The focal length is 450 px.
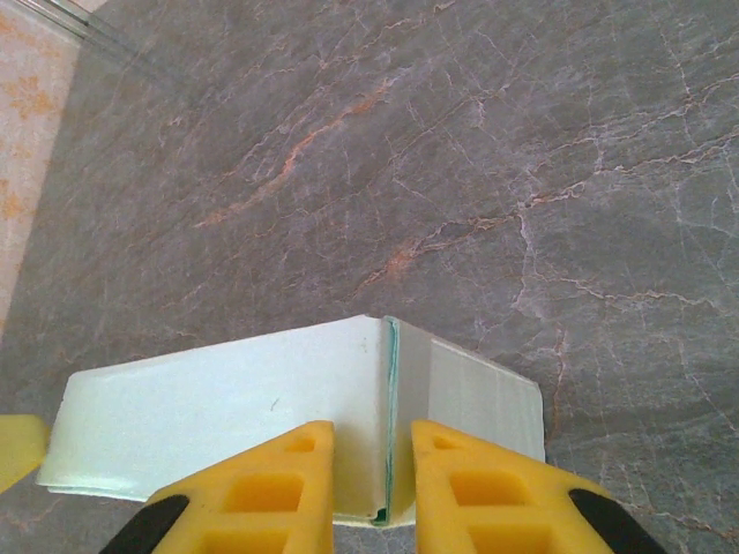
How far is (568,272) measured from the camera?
174 millimetres

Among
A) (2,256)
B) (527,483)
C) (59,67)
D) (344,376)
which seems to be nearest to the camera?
(527,483)

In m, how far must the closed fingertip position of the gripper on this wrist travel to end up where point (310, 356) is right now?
0.024

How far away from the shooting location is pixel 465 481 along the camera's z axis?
7.1 centimetres

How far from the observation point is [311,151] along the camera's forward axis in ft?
0.907

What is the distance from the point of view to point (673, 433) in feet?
0.473

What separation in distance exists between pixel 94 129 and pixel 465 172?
18.52 inches

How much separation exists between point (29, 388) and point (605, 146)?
542 millimetres

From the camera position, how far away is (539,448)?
0.160 metres

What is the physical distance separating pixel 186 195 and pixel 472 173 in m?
0.240

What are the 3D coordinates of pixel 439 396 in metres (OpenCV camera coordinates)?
(0.015, 0.029, 0.106)

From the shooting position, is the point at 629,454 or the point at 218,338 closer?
the point at 629,454

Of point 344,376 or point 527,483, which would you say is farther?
point 344,376

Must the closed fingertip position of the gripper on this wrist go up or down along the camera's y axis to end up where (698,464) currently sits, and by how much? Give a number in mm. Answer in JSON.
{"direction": "down", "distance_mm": 24}

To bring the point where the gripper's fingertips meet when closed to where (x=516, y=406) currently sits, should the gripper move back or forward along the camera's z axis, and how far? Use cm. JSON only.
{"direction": "forward", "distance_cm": 5.6}

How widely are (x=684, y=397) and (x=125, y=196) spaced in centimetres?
44.2

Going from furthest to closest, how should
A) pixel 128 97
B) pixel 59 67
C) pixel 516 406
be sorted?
pixel 59 67 > pixel 128 97 > pixel 516 406

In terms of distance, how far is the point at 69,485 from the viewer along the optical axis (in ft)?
0.473

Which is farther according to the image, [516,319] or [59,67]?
[59,67]

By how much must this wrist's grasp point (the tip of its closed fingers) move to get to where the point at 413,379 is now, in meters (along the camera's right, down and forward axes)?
(0.008, -0.012, 0.004)

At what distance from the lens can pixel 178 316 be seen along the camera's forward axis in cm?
32.1

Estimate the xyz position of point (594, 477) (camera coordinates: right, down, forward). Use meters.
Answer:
(0.076, 0.070, 0.154)

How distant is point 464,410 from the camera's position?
117 millimetres

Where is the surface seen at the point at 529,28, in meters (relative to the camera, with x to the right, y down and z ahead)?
(0.072, -0.113, 0.207)

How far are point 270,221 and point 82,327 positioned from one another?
251 mm

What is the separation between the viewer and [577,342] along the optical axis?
16.7cm

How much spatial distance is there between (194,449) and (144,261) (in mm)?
295
